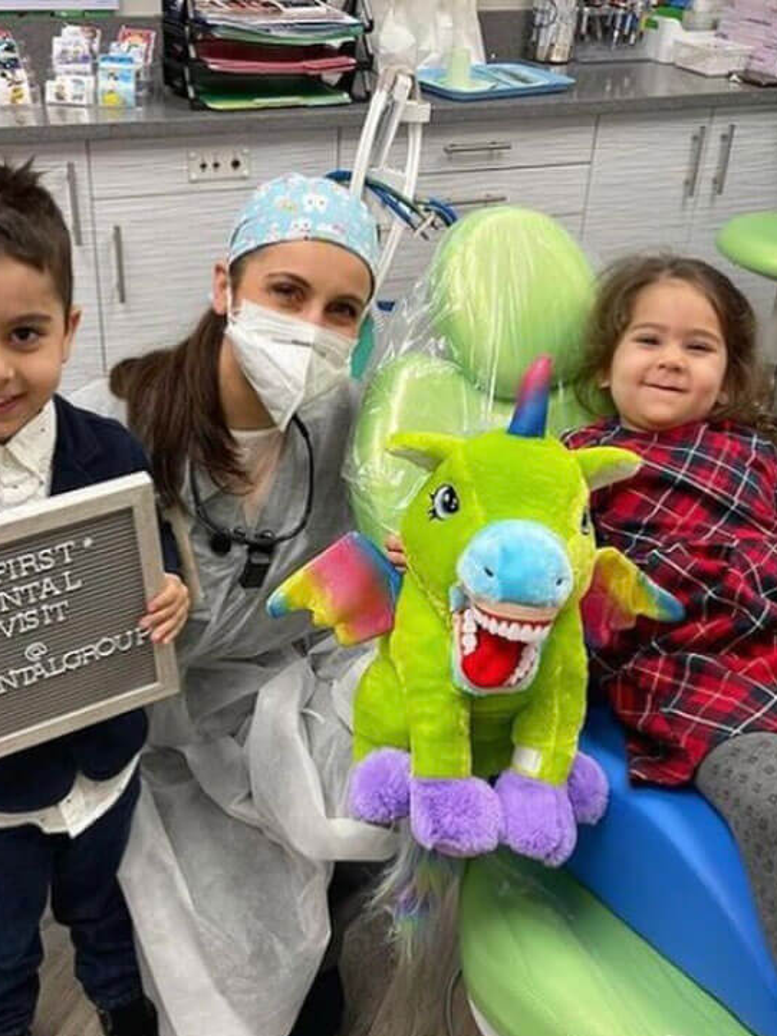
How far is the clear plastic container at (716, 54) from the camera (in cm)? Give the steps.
Edge pixels: (674, 49), (746, 64)
True size ≈ 20.5 cm
Size in pixels = √((746 − 674)² + (64 − 49)²) = 74 px
Focal length ≈ 1180 px
Depth = focal length × true size / size in pixels = 1180 × 20.5 / 74 = 326.9 cm
